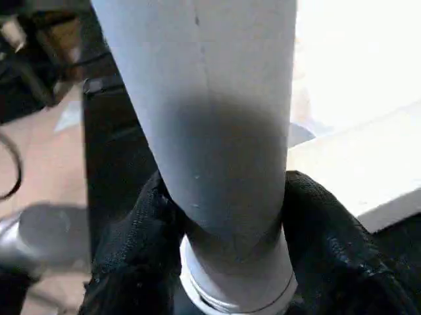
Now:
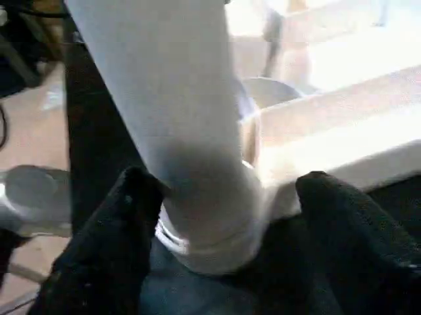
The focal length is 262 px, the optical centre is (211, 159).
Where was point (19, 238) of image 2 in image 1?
[33, 280]
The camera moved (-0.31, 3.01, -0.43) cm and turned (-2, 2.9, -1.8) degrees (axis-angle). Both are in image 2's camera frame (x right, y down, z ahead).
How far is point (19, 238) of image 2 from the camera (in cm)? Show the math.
In image 1: (33, 280)
Lens distortion: small
Without the rotation = (33, 280) rotated by (2, -2.9, 1.8) degrees = (12, 267)
Shift in y = 267 - 238 = 29 px
Pixels from centre = 267 - 159 = 108 px
Depth = (focal length × move down - pixels from centre × move ahead) / shift = (262 × 3.01 - 108 × (-0.43)) / 29 = (788.62 - (-46.44)) / 29 = 835.06 / 29 = 28.8 cm
